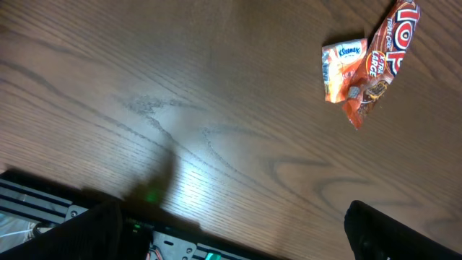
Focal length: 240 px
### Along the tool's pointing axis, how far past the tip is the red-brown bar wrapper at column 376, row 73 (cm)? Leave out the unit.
22.7

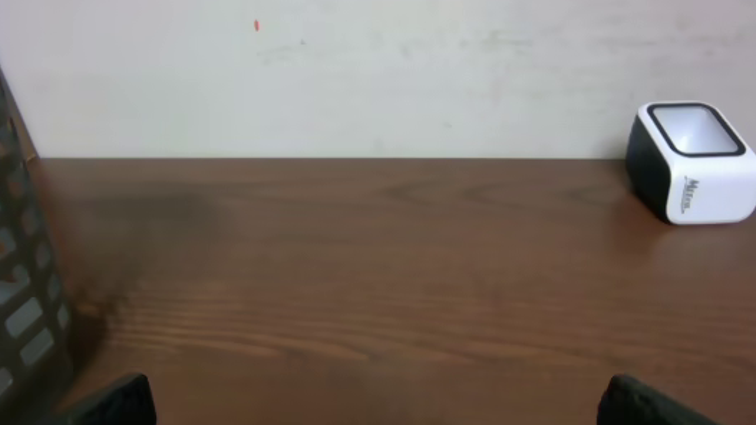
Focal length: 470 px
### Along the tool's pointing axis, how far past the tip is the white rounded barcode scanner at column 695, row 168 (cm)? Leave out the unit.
33.1

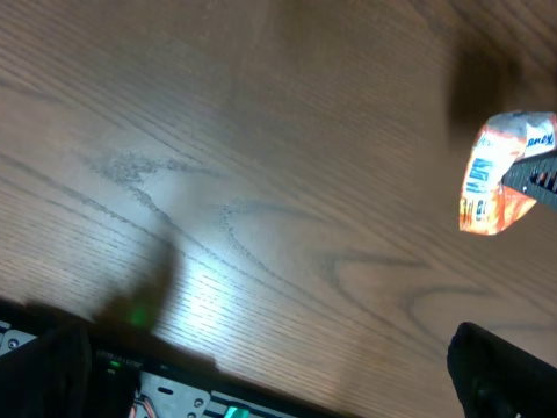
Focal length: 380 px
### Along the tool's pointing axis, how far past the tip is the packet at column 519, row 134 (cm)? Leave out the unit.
15.0

